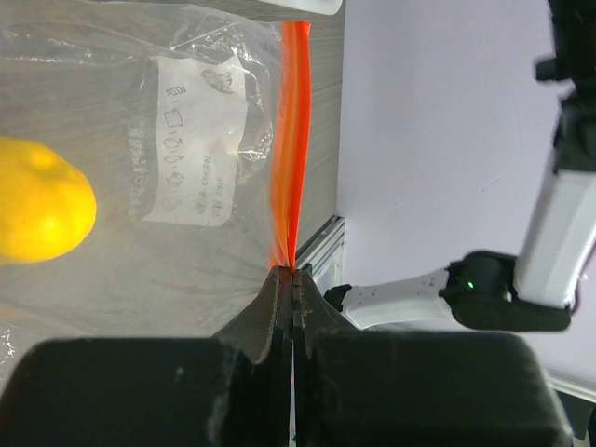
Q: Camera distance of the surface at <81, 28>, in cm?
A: 27.8 centimeters
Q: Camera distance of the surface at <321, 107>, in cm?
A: 69.5 centimeters
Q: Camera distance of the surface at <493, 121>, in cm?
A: 70.0 centimeters
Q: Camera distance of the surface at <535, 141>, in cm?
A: 68.0 centimeters
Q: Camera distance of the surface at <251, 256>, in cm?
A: 57.9 centimeters
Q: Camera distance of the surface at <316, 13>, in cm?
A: 59.6 centimeters
